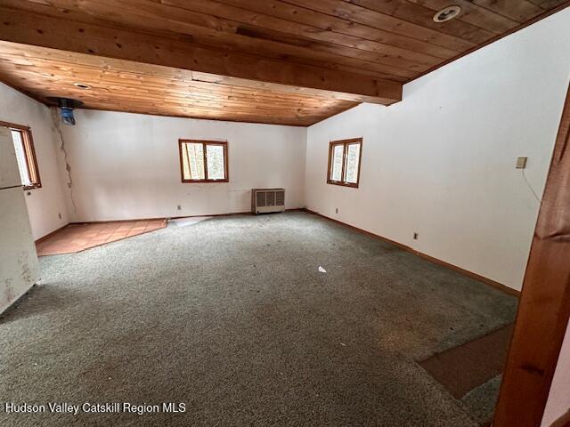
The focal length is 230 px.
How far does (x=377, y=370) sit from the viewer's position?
1.41 metres

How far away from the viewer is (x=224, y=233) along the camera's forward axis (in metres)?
4.23

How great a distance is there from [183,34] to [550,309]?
9.91 ft

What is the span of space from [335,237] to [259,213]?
7.87 feet

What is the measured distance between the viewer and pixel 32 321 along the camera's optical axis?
1804mm

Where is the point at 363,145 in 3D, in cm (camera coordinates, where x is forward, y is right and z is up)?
(415, 145, 126)

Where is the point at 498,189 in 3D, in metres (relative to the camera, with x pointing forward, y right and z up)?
(2.38, 2.25, 0.25)

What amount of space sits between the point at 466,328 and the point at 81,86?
17.5ft

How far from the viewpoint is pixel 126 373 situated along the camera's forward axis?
136 centimetres

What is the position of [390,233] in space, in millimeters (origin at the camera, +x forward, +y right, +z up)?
(3713, 1740, -330)

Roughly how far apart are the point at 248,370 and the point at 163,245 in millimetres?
2750

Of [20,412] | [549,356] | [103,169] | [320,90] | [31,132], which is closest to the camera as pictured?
[549,356]

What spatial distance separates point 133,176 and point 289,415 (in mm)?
5271

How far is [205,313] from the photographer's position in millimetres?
1946

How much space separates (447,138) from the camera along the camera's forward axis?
2.82m

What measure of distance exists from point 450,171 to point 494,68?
1.10m

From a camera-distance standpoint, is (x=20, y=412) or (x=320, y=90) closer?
(x=20, y=412)

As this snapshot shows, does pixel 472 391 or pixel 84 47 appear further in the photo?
pixel 84 47

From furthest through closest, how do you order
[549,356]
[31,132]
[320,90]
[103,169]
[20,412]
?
1. [103,169]
2. [31,132]
3. [320,90]
4. [20,412]
5. [549,356]

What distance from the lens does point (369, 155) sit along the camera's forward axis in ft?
13.3

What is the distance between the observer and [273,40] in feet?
7.31

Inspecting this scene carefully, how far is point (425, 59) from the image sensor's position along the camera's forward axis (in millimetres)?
2645

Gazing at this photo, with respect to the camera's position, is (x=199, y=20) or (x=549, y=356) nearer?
(x=549, y=356)
